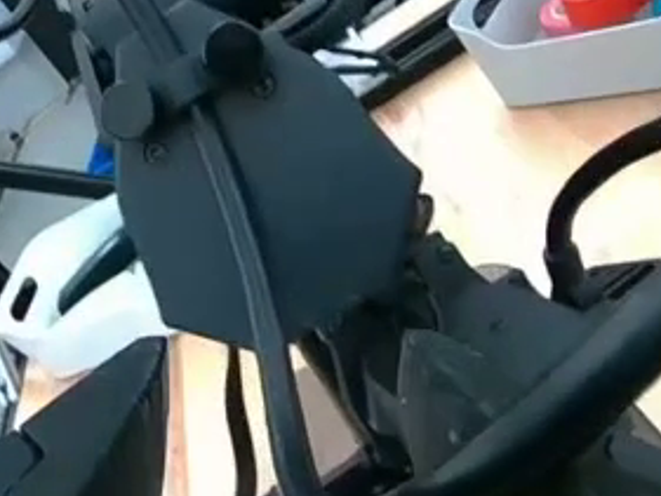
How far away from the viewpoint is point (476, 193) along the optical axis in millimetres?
556

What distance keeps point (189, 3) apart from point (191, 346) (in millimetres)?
457

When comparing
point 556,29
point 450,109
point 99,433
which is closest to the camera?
point 99,433

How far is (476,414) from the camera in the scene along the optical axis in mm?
86

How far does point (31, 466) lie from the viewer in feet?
0.207

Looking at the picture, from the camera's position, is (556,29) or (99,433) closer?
(99,433)

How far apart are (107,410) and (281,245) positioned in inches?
3.58

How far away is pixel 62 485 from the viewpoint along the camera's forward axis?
6.0cm

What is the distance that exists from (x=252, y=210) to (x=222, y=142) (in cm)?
1.6

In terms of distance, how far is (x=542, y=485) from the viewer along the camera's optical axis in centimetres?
7.5

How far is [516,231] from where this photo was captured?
50.8cm

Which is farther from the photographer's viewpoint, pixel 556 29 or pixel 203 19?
pixel 556 29

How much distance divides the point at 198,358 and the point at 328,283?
1.428ft

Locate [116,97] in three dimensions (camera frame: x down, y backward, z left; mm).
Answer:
(-34, -164, 48)

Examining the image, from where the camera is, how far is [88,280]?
67.4 centimetres

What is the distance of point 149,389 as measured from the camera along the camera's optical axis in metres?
0.083

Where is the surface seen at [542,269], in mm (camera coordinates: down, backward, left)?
(12, -471, -121)

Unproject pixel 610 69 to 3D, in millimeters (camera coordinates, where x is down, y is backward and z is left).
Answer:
(-120, -539, -183)

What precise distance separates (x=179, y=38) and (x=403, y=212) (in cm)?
6.3

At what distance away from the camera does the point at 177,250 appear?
0.546ft

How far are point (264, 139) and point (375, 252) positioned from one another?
0.034 m

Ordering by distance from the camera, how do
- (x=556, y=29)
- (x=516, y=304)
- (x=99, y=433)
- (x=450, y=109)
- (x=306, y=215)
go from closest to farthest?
(x=99, y=433), (x=306, y=215), (x=516, y=304), (x=556, y=29), (x=450, y=109)
